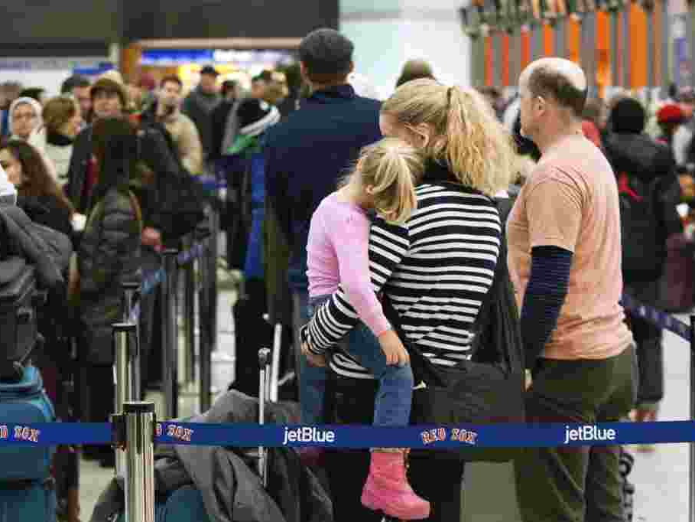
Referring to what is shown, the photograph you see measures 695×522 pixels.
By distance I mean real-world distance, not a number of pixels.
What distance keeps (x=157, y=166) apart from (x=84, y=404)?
8.38 ft

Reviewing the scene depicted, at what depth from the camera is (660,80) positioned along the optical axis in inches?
1703

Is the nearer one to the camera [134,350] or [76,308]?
[134,350]

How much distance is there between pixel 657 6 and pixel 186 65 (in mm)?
14340

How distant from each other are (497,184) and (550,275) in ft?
1.28

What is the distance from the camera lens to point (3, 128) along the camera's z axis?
25069 millimetres

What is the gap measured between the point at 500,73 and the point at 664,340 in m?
44.5

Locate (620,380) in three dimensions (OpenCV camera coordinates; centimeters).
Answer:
(82, 36, 833)

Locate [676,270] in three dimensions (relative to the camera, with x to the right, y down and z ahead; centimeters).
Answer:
(281, 8, 2375)

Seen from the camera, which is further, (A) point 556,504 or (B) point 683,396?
(B) point 683,396

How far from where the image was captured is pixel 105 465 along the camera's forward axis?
1388 cm

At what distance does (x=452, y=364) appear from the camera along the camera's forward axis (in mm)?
7592

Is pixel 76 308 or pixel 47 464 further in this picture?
pixel 76 308

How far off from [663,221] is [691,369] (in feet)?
16.6

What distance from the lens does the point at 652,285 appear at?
49.4ft

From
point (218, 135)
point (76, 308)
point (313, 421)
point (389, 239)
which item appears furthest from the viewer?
point (218, 135)

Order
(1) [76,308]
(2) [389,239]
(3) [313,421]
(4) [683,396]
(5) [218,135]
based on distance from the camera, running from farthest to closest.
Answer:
(5) [218,135] → (4) [683,396] → (1) [76,308] → (3) [313,421] → (2) [389,239]

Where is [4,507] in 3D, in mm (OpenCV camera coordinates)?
(-1047, 749, 8463)

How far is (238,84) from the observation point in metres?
34.9

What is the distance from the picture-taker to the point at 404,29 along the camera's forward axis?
182 feet

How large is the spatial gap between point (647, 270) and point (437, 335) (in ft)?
24.1

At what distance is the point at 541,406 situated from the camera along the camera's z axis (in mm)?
8353

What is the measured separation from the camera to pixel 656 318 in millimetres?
12050
